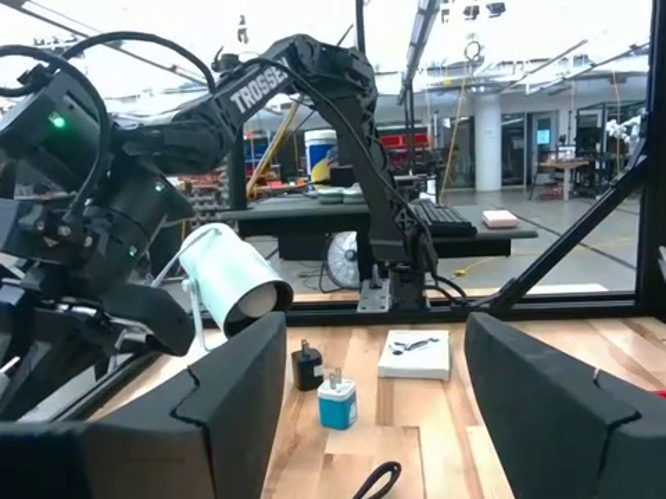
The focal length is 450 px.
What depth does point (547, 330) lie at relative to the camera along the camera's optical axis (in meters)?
0.659

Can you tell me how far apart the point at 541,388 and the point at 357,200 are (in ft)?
3.467

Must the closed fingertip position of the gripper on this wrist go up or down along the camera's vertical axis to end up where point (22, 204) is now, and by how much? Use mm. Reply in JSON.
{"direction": "up", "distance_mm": 49}

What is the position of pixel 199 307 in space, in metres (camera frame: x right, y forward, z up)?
(-0.188, 0.633, -0.081)

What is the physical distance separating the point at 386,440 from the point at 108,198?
0.328 m

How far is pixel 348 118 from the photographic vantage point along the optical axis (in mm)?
578

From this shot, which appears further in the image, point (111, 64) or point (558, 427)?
point (111, 64)

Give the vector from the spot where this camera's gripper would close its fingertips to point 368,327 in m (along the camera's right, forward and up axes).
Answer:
(0.046, 0.615, -0.106)

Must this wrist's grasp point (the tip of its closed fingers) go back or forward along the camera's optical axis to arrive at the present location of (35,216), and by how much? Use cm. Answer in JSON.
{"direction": "forward", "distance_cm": 17.1}

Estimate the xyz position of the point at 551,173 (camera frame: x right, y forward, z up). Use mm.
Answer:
(2226, 4542, 769)

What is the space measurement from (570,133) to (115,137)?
16.344ft

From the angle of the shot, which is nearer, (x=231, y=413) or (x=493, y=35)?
(x=231, y=413)

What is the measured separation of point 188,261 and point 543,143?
4613 mm

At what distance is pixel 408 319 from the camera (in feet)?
2.370

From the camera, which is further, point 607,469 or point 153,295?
point 153,295

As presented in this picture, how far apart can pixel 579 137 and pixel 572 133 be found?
85 millimetres

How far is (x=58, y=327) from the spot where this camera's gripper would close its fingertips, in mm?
277

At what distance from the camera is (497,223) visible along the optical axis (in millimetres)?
1162

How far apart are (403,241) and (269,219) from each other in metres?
0.509

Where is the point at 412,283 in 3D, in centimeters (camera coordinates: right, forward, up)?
(12.9, 72.3, -5.5)

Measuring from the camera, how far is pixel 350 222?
104.2cm

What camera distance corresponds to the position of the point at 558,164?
177.89 inches

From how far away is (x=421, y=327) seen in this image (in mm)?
711

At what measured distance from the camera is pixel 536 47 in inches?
170.34

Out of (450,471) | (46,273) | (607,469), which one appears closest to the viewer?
(607,469)

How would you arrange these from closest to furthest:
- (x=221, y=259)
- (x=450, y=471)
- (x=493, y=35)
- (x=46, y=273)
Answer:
(x=46, y=273), (x=450, y=471), (x=221, y=259), (x=493, y=35)

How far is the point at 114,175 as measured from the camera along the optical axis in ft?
1.163
